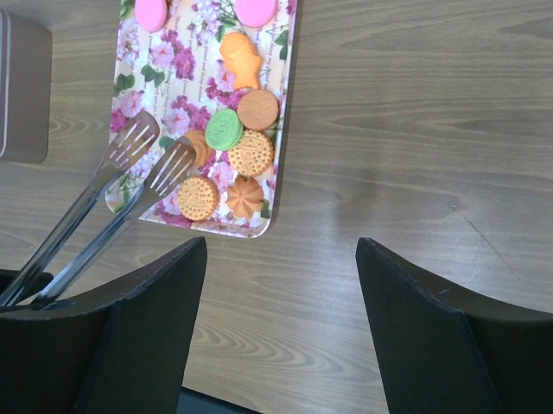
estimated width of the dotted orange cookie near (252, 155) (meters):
0.040
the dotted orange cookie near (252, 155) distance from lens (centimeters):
34.0
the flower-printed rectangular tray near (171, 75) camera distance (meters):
0.379
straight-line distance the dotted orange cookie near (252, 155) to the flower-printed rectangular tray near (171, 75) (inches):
5.6
